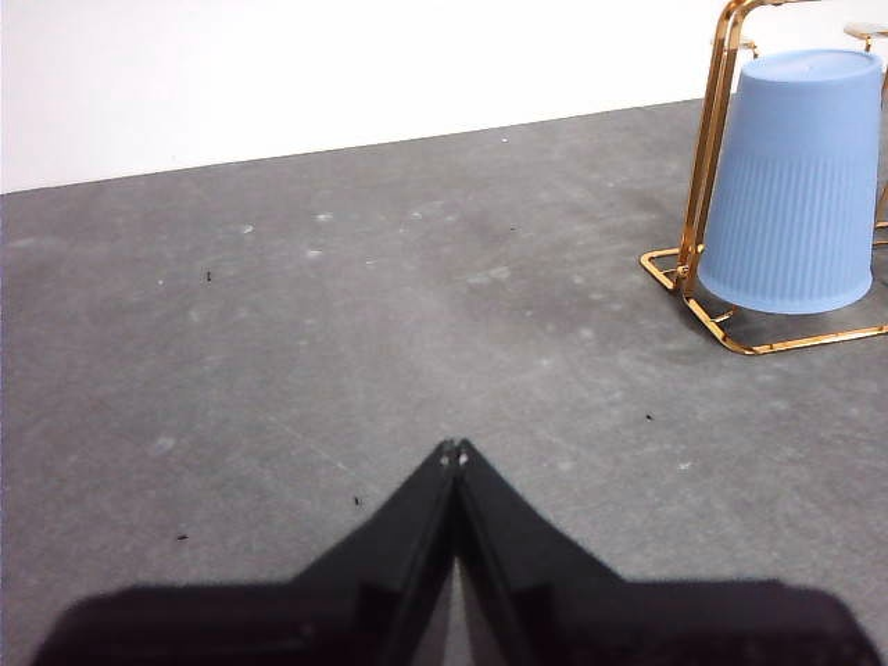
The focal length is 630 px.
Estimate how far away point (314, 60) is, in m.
0.66
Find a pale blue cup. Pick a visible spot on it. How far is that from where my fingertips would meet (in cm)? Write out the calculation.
Where the fingertips would meet: pixel (453, 461), depth ≈ 13.3 cm
Pale blue cup: pixel (787, 242), depth ≈ 29.9 cm
Forward = object depth − fingertip depth = 29.9 − 13.3 = 16.6 cm
Right of the fingertips ≈ 15.7 cm
Down from the fingertips ≈ -7.0 cm
Distance = √(forward² + right² + down²) = √(16.6² + 15.7² + (-7.0)²) = 23.9 cm
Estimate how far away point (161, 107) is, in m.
0.65
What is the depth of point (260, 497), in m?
0.29
